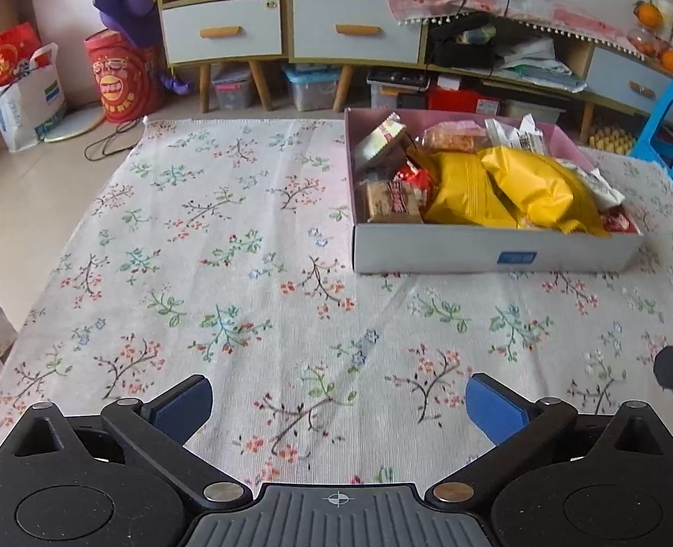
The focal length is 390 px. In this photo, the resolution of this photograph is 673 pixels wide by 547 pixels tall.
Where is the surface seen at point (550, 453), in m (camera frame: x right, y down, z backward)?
(0.050, 0.041, -0.074)

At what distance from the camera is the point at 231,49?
0.98 meters

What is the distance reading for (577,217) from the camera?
239mm

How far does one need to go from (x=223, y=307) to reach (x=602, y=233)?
0.29 meters

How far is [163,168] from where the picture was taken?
391 mm

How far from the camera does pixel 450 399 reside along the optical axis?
22.0 cm

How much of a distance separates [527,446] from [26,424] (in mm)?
117

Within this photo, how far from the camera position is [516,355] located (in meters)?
0.24

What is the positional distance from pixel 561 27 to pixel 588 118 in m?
0.36

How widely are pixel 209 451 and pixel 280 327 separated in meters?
0.09

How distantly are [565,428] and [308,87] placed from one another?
3.980 feet

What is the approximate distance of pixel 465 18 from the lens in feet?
2.86

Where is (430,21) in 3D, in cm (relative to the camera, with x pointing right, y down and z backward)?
(25.5, -69.5, -89.8)

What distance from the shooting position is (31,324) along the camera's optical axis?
248 mm

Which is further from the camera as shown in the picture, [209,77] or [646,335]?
[209,77]

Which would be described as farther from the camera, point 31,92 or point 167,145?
point 31,92

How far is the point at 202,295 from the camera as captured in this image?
0.900ft

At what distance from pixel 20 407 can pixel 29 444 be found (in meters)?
0.21

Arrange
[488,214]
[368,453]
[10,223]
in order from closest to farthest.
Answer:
[368,453], [488,214], [10,223]

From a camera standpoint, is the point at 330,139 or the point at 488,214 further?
the point at 330,139

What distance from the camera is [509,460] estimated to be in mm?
66

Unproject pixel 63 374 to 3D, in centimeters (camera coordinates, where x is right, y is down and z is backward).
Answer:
(-19.4, 7.0, -22.2)

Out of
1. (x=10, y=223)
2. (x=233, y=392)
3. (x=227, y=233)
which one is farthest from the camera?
(x=10, y=223)
